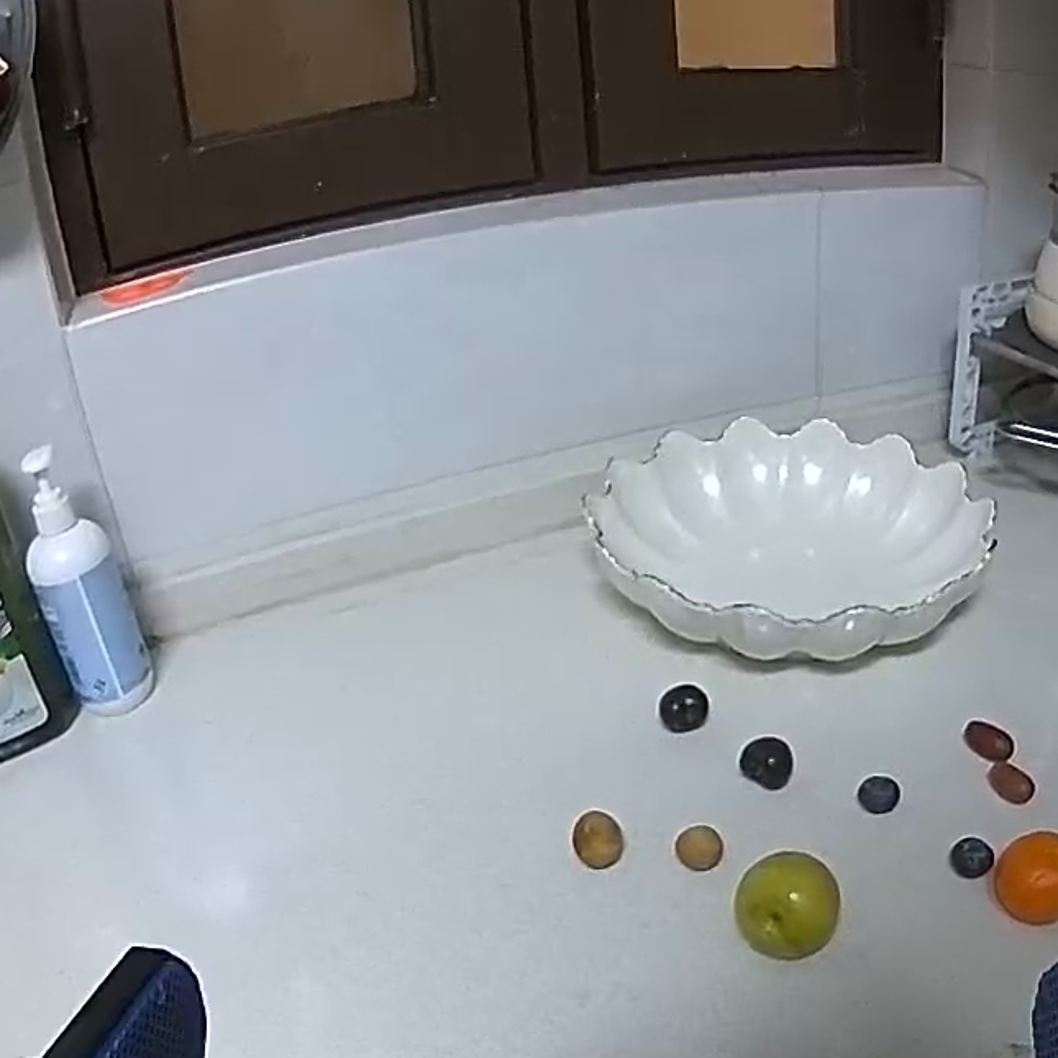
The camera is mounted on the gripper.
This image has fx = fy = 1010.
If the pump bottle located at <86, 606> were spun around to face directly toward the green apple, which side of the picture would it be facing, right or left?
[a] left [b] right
b
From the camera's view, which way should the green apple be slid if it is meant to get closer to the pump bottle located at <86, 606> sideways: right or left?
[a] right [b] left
b
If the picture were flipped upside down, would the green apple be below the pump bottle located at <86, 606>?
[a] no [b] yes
a
